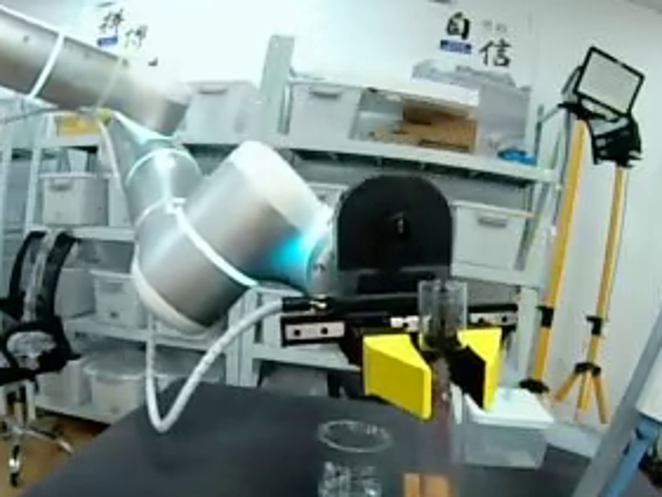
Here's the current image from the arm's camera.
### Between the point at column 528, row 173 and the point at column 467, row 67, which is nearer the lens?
The point at column 528, row 173

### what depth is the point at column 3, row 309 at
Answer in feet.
6.2 ft

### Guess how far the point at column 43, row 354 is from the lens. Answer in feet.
5.6 ft

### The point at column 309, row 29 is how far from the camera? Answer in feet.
8.1 ft

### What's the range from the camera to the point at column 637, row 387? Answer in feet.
1.0 ft

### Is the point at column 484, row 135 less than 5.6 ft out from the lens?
No

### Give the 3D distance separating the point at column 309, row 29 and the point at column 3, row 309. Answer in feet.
6.6 ft

